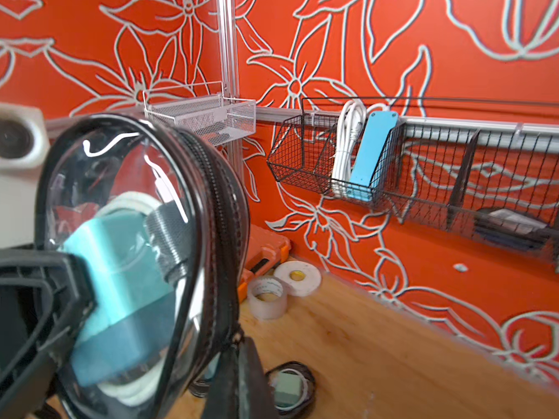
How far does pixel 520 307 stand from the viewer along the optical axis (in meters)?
0.59

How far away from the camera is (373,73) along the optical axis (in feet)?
1.92

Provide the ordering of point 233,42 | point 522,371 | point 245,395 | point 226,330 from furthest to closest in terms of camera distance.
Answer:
point 233,42 > point 522,371 > point 226,330 > point 245,395

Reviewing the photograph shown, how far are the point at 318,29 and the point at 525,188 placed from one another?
468mm

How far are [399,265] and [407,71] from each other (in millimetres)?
398

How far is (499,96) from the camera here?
0.49m

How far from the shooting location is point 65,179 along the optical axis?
4.36 inches

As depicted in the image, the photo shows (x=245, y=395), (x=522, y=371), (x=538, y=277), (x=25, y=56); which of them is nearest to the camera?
(x=245, y=395)

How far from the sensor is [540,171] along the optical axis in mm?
493

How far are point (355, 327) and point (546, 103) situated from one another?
486 millimetres

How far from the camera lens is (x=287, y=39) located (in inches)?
26.31

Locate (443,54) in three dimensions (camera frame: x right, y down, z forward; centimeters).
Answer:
(27.3, -24.8, 51.0)

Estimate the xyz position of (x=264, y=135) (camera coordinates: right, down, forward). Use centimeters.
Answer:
(-5.1, -20.7, 82.3)

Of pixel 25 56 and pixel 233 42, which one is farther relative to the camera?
pixel 233 42

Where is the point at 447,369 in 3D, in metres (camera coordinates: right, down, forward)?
(0.303, 0.274, 0.581)

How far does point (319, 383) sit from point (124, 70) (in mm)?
726

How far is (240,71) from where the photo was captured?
791 millimetres

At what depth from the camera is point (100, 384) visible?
101 millimetres

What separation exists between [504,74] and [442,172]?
0.17 m

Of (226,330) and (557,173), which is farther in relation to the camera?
(557,173)

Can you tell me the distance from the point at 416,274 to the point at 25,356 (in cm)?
72.1

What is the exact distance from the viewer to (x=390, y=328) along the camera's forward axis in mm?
658

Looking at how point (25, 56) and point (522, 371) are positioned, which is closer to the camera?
point (25, 56)
